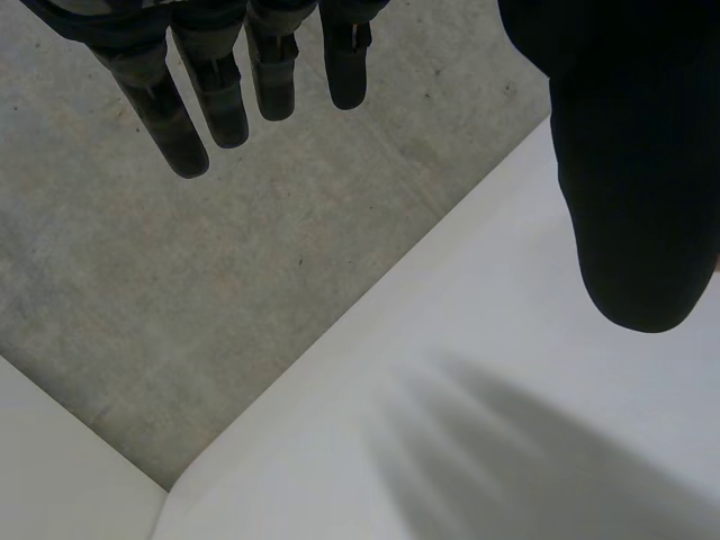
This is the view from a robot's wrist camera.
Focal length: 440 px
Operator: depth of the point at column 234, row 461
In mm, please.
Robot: About 489 mm from the camera.
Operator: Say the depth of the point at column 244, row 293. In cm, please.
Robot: It's about 62.5 cm away.
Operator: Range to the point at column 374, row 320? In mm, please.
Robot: The depth is 530 mm.
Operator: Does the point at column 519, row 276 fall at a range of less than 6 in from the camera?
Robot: no
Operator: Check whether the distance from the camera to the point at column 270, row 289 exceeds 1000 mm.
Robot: no
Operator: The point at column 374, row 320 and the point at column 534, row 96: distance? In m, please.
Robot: 0.460 m
